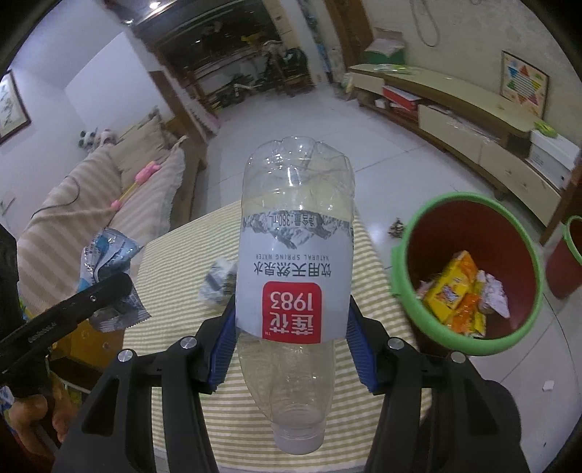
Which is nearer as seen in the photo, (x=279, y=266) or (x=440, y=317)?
(x=279, y=266)

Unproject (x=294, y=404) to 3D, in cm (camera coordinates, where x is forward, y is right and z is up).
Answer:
(8.9, 0.2, -7.8)

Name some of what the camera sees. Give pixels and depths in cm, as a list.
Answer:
- bottle (295, 262): 8.6 cm

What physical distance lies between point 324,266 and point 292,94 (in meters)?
3.278

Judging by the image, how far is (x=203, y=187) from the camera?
166.3cm

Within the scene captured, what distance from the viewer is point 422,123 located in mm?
1044

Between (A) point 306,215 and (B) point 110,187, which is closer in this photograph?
(A) point 306,215

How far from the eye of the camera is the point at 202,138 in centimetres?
222.5

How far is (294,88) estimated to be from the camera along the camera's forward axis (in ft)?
8.402

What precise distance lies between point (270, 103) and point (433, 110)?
246.9 centimetres

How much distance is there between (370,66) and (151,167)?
1.856 metres

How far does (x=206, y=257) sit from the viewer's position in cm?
43.5

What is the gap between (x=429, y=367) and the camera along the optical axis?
0.061 metres

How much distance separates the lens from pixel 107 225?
3.482 feet

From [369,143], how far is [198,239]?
126.3 centimetres

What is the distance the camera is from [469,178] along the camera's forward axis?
2.796ft

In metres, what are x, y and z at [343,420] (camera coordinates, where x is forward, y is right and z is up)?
(0.195, 0.061, -0.202)

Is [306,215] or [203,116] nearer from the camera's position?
[306,215]
